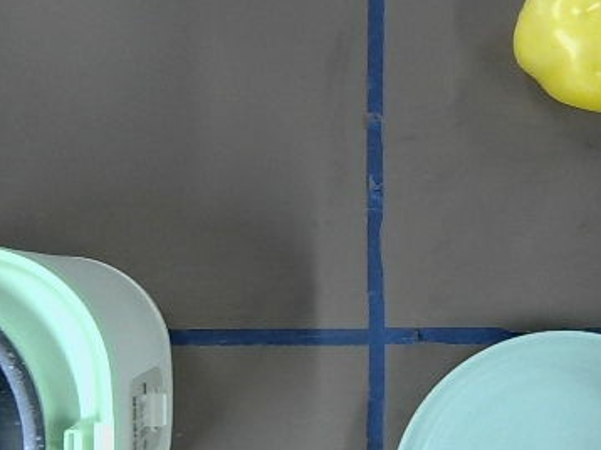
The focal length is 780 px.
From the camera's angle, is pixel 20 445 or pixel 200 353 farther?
pixel 200 353

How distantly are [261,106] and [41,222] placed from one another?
15.4 cm

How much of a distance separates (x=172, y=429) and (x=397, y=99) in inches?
9.66

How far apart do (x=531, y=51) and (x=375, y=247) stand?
145 mm

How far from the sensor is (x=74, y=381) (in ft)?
1.06

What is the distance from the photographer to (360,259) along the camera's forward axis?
0.48 m

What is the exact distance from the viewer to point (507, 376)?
0.46 meters

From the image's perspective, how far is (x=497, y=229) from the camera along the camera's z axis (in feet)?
1.55

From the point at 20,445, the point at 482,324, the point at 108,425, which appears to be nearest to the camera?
the point at 108,425

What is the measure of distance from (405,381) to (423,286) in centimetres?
6.0

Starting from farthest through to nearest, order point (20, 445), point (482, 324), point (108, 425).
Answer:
point (482, 324) > point (20, 445) > point (108, 425)

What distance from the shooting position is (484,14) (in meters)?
0.48

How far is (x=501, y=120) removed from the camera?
478 millimetres

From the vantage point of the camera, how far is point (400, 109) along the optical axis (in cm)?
48.2

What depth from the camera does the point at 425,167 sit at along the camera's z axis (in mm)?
479

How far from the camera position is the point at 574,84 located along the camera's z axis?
1.447 feet

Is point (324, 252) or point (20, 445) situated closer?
point (20, 445)

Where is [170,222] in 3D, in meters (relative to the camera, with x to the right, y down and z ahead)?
(-0.080, -0.001, 0.487)

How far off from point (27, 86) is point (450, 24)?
265 millimetres

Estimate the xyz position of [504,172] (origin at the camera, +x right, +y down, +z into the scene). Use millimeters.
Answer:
(125, -32, 476)

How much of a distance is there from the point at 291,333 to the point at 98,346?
0.17 m

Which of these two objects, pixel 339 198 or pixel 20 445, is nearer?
pixel 20 445

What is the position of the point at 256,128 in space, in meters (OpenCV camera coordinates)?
(-0.027, -0.059, 0.487)
